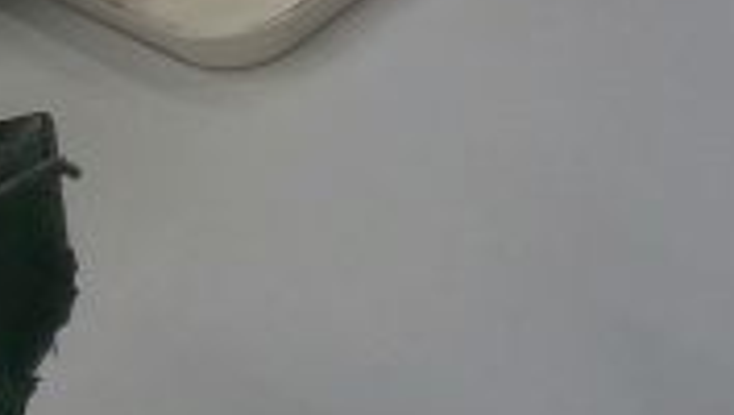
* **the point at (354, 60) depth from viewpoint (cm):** 28.3
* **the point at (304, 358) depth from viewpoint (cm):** 20.6
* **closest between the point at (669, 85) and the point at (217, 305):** point at (217, 305)
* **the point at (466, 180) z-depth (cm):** 24.1
